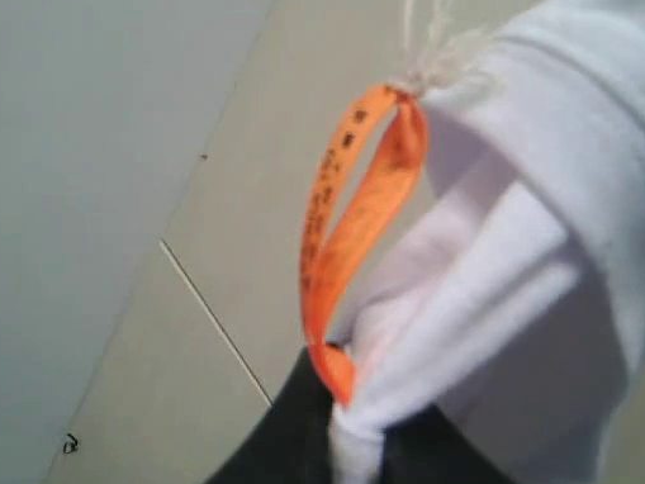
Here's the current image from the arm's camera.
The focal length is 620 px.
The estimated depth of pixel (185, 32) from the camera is 58.7cm.
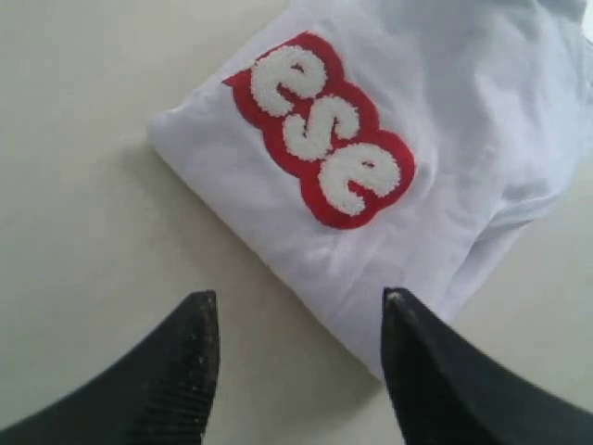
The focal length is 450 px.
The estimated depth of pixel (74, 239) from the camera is 28.6cm.
